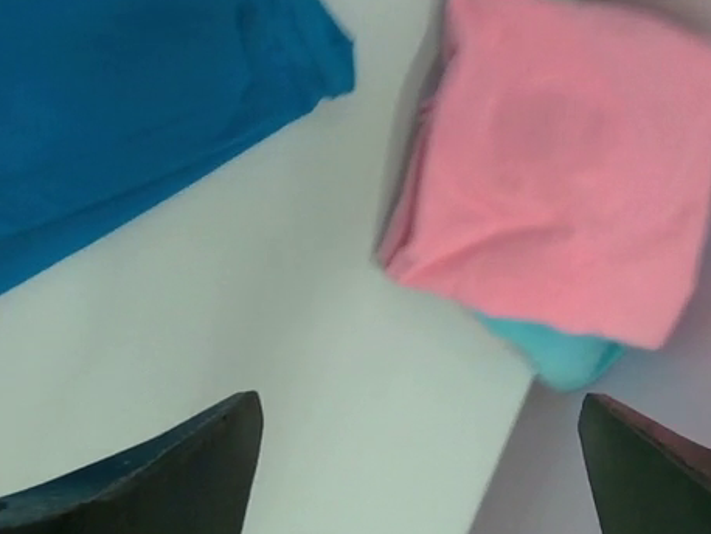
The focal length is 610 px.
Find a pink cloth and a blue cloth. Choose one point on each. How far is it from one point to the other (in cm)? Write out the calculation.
Pink cloth: pixel (556, 204), depth: about 36.4 cm
Blue cloth: pixel (90, 79), depth: about 26.7 cm
Offset in the image plane: about 23.1 cm
Depth offset = 36.4 - 26.7 = 9.7 cm
Distance = sqrt(offset in the image plane^2 + depth offset^2) = sqrt(23.1^2 + 9.7^2) = 25.1 cm
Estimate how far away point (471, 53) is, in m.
0.35
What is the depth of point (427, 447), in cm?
44.4
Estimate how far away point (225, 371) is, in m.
0.34
